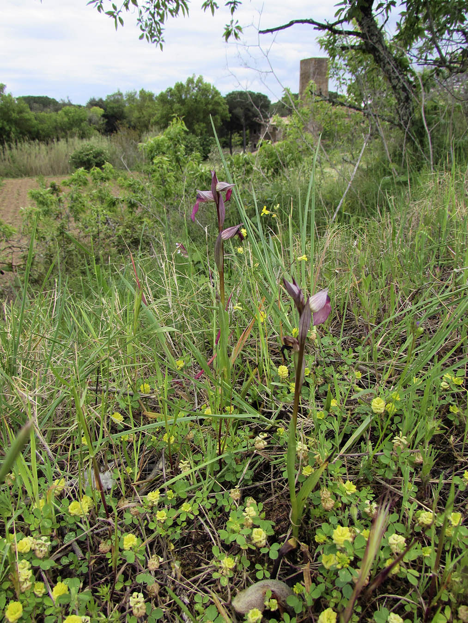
For my depth test, please say which of point column 220, row 433 and point column 346, row 320 is the farther object. Answer in a sentence. That's point column 346, row 320.
How much is the distance from the tree branch near column 317, row 28 to point column 415, row 431 in cm? Tell me briefly. approx 400 cm
Of point column 415, row 431 and point column 164, row 162, which has the smaller depth? Answer in a sentence. It looks like point column 415, row 431 is nearer.
How far does the camera sit from the tree branch near column 317, row 28 in cm? Tell me briefly. Maybe 405 cm.
Calculate the distance from point column 164, row 162 to point column 346, row 320. Measure in cm. Tell me briefly. Best guess: 260 cm.
